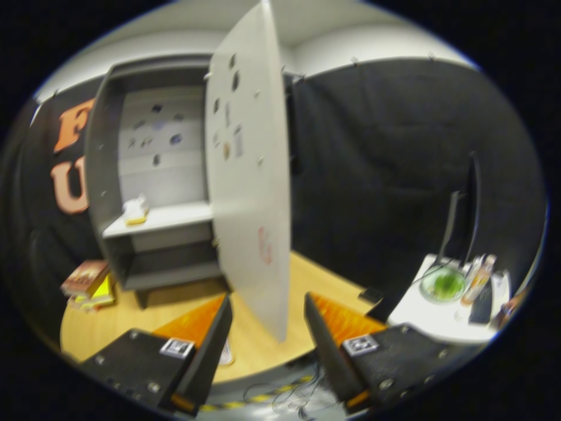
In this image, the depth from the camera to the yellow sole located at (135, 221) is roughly 16 inches.
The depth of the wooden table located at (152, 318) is 15 inches.
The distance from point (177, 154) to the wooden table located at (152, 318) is 27 inches.
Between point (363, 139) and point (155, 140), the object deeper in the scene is point (363, 139).
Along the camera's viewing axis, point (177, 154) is 25 inches out.
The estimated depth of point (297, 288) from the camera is 25 inches.
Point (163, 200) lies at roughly 26 inches from the camera.
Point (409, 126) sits 27 inches from the camera.
